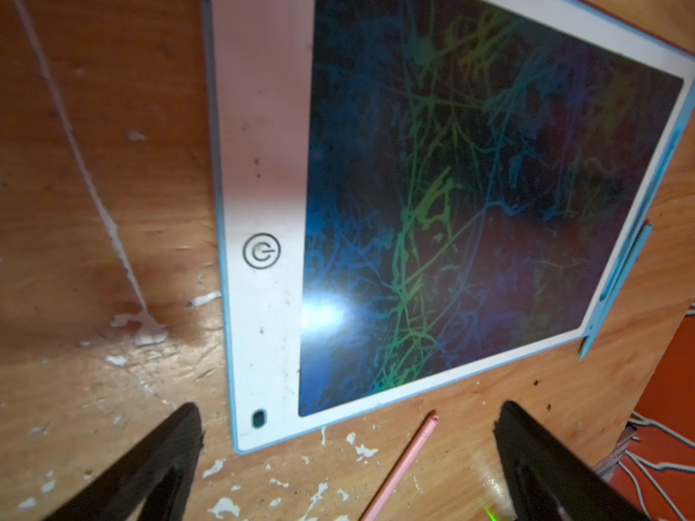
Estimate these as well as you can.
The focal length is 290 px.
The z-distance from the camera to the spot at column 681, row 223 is 26.0 cm.
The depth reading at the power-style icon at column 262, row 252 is 10.5 cm.
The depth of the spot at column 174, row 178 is 8.7 cm.
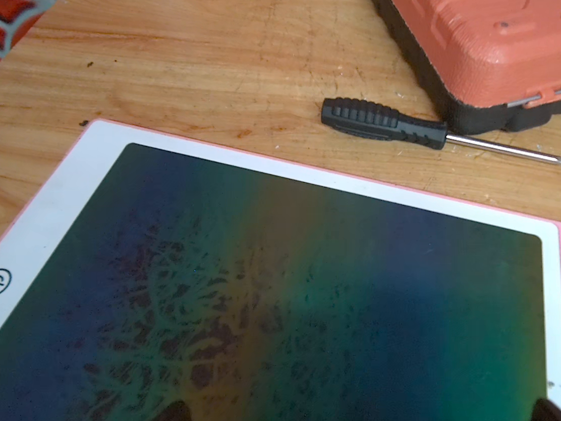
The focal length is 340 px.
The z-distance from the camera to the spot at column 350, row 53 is 23.8 cm.
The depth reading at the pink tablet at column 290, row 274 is 16.1 cm.
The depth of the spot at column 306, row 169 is 19.0 cm.
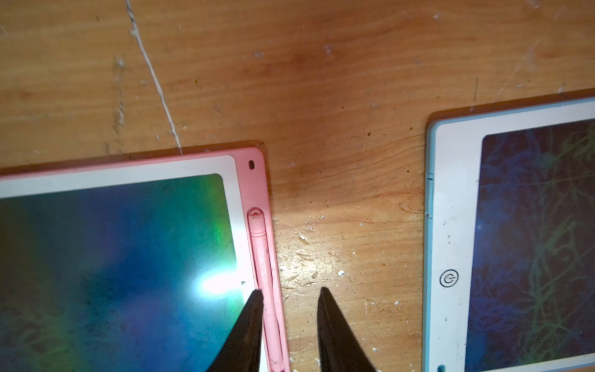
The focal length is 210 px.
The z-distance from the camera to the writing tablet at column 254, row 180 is 12.3 cm.
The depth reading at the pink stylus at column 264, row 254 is 13.4 cm.
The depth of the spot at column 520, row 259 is 13.7 cm.
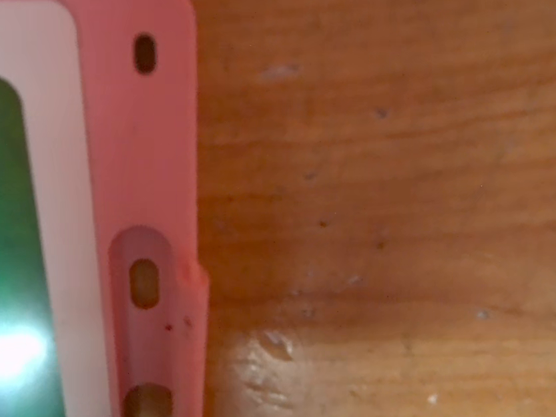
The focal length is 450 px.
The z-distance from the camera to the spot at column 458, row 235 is 8.4 cm.
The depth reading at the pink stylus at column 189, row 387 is 8.0 cm.
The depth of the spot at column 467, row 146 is 7.9 cm.
